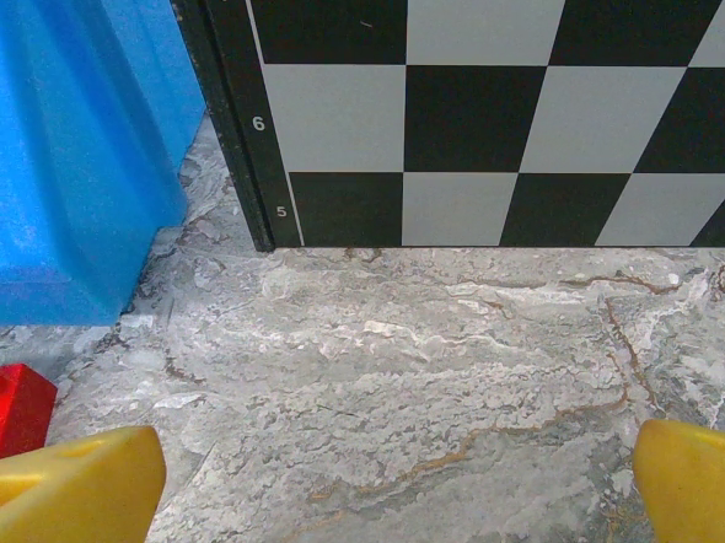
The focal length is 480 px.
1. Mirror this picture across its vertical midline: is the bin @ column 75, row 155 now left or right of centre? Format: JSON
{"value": "right"}
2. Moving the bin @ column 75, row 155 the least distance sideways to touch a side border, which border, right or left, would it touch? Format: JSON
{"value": "left"}
